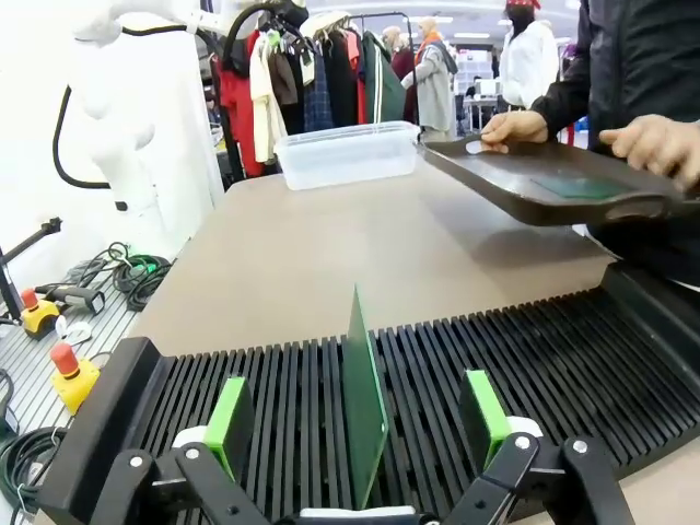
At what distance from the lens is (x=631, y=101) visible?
1.352ft

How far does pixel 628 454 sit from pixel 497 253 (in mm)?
318

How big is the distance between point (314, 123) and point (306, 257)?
5.106 feet

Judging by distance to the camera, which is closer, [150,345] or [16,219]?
[150,345]

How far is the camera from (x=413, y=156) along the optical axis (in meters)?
0.85

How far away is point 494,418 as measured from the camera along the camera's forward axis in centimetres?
11.6

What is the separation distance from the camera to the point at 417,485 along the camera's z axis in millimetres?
194

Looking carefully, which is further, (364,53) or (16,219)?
(364,53)

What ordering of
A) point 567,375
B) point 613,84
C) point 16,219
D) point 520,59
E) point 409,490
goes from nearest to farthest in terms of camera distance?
point 409,490 < point 567,375 < point 613,84 < point 16,219 < point 520,59

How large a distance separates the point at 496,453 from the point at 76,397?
0.56m

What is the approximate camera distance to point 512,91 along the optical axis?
7.331 ft

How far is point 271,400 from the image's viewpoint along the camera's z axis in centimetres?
26.6

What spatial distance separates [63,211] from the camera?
4.471ft

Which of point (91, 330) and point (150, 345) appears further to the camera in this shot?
point (91, 330)

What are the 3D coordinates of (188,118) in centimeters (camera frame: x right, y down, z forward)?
(-87.6, -82.2, 189.5)

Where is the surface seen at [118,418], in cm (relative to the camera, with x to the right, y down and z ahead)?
(-16.6, 10.5, 23.4)

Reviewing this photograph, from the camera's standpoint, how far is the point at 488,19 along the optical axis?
5.98 metres

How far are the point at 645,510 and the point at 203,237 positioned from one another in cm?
70.8

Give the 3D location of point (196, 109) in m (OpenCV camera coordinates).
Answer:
(-0.889, -0.926, 2.017)

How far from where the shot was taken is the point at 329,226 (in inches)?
24.63

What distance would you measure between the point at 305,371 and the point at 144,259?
76.3 cm

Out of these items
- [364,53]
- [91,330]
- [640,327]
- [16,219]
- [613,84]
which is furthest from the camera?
[364,53]

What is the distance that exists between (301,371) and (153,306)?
26.9cm
